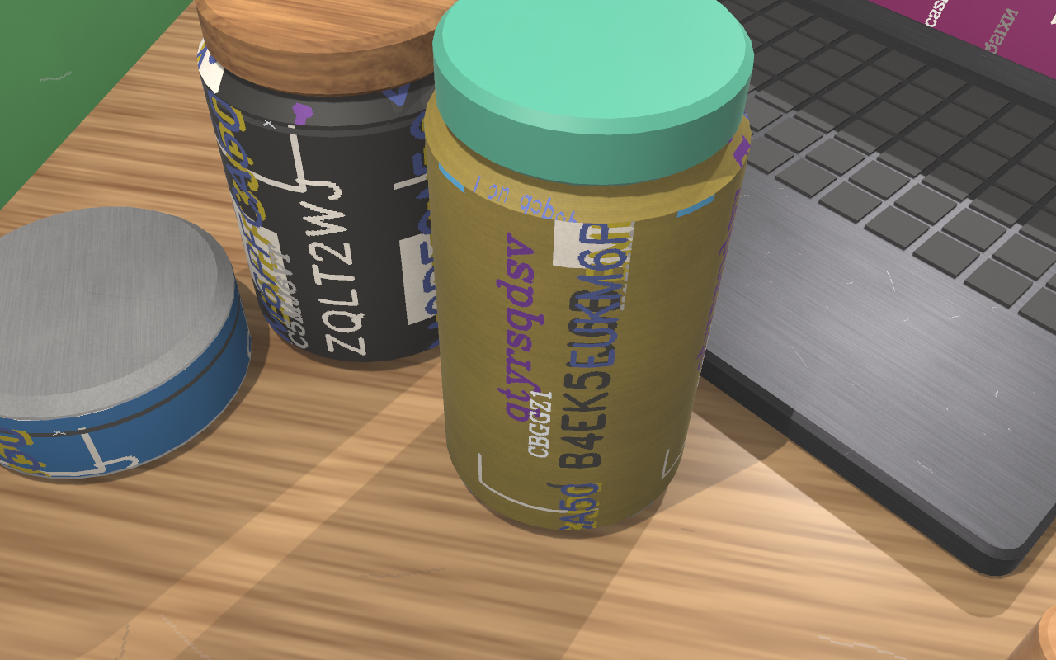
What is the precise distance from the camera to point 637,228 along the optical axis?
184 millimetres

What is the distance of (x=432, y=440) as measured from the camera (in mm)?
286

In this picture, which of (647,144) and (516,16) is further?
(516,16)

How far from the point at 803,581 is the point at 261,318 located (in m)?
0.186

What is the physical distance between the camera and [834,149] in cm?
36.8

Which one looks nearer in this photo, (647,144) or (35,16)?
(647,144)

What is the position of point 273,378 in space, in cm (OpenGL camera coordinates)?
(-7.9, -1.5, -30.1)

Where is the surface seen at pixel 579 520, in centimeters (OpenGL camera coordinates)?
(1.4, -5.0, -25.5)

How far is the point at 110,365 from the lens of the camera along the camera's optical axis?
0.257 metres

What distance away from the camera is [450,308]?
0.222 meters

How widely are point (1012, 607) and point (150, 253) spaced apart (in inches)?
10.16

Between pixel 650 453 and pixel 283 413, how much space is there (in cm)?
11.5

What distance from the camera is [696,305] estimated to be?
0.699ft

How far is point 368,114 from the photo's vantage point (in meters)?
0.238

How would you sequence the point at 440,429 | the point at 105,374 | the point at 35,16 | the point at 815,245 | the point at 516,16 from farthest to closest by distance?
the point at 35,16
the point at 815,245
the point at 440,429
the point at 105,374
the point at 516,16

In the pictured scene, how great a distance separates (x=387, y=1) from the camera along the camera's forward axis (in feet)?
0.785

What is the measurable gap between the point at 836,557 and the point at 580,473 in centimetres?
7.7

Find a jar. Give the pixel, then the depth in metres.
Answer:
(580, 241), 0.186 metres
